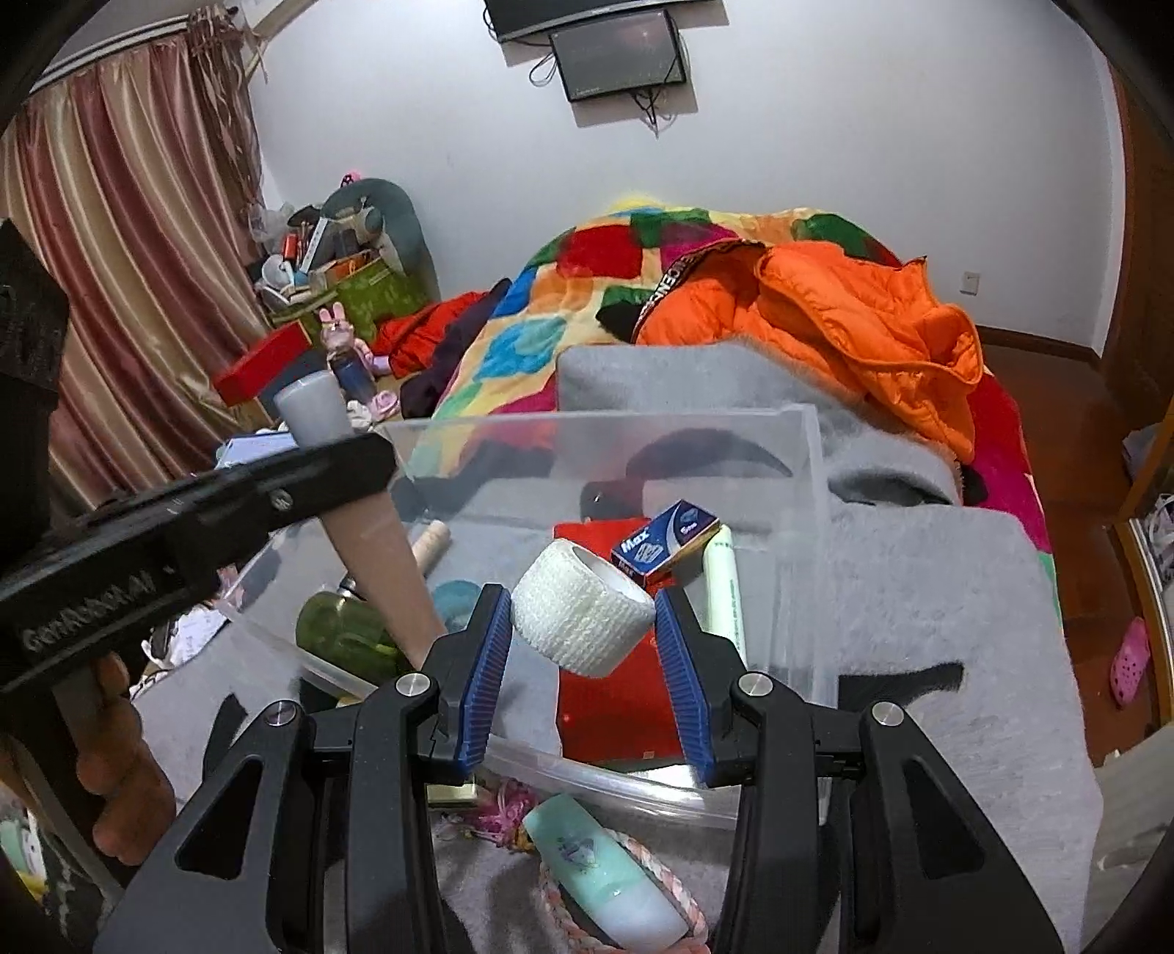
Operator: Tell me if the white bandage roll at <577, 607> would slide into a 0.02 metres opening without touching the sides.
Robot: no
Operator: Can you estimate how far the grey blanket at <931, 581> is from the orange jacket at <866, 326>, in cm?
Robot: 25.6 centimetres
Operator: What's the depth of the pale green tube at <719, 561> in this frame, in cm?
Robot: 19.9 centimetres
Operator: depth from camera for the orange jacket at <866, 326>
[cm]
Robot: 32.2 centimetres
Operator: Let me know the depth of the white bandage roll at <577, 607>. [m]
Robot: 0.110 metres
